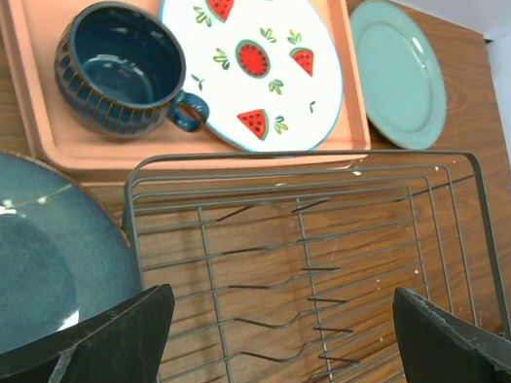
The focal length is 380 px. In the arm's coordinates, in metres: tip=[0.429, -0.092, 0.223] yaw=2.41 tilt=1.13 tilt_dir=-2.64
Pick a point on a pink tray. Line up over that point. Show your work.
Pink tray: pixel (35, 18)
Spot straight below the gripper: (144, 294)
Offset right in the image ≈ -0.098 m
Offset up in the image ≈ 0.201 m
Image right, in the arm's axes = (cos(yaw), sin(yaw)) = (cos(2.41), sin(2.41)) = (-0.744, 0.668)
Image up, in the arm's axes = (-sin(yaw), cos(yaw)) = (-0.668, -0.744)
Move = offset right × image right + offset up × image up = -0.098 × (-0.744, 0.668) + 0.201 × (-0.668, -0.744) = (-0.061, -0.215) m
New position = tip + move = (0.429, -0.092) + (-0.061, -0.215) = (0.368, -0.307) m
Distance to move = √((-0.061)² + (-0.215)²) = 0.223 m
Lined up to begin with (within 0.02 m)? 0.223 ≥ 0.02, so no
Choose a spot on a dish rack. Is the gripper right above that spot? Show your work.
Dish rack: pixel (283, 263)
Spot straight below the gripper: (144, 294)
Offset right in the image ≈ 0.139 m
Offset up in the image ≈ 0.034 m
Image right, in the arm's axes = (cos(yaw), sin(yaw)) = (cos(2.41), sin(2.41)) = (-0.744, 0.668)
Image up, in the arm's axes = (-sin(yaw), cos(yaw)) = (-0.668, -0.744)
Move = offset right × image right + offset up × image up = 0.139 × (-0.744, 0.668) + 0.034 × (-0.668, -0.744) = (-0.126, 0.068) m
New position = tip + move = (0.429, -0.092) + (-0.126, 0.068) = (0.303, -0.024) m
Distance to move = √((-0.126)² + 0.068²) = 0.143 m
Lined up (within 0.02 m)? 0.143 ≥ 0.02, so no
